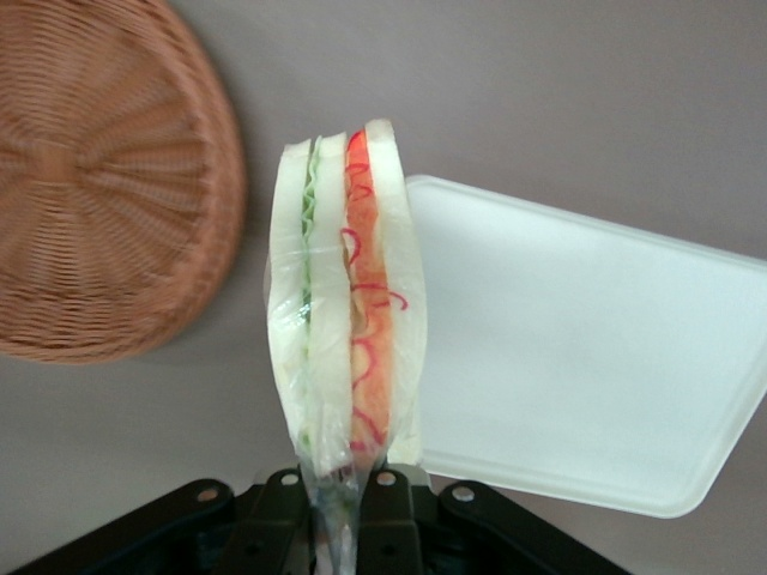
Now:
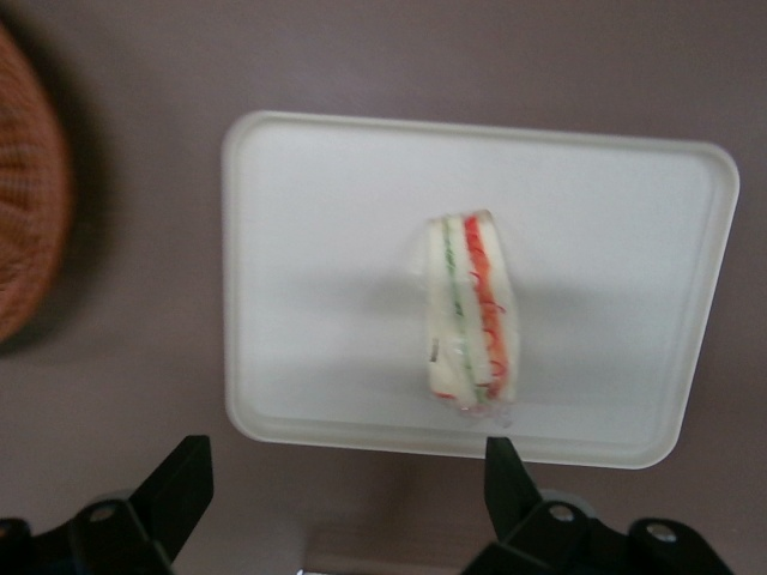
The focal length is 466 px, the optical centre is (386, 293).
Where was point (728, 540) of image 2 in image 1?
out of view
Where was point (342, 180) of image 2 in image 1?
[477, 243]
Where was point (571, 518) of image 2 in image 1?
on the gripper
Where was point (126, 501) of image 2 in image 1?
on the gripper
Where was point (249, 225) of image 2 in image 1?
hidden
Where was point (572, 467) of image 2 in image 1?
[610, 507]
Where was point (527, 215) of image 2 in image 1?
[631, 299]
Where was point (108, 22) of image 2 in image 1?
[287, 58]
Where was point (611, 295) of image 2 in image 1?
[682, 375]
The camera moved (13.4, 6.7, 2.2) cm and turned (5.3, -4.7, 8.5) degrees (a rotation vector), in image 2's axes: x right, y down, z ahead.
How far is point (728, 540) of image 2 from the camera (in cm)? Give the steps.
In image 1: out of view, so can't triangulate
Depth ~ 41.6 cm
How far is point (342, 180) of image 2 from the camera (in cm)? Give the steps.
In image 1: (477, 243)
Lens distortion: small
With the camera's turn undone = (477, 243) rotated by (-5.3, 4.7, -8.5) degrees = (511, 270)
Shift in x = 511 - 342 = 169 px
Pixels from centre = 511 - 386 = 125 px
Depth = (focal length * move right - pixels from centre * move ahead) / shift = (466 * 13.4 - 125 * 2.2) / 169 = (6244.4 - 275) / 169 = 5969.4 / 169 = 35.3 cm
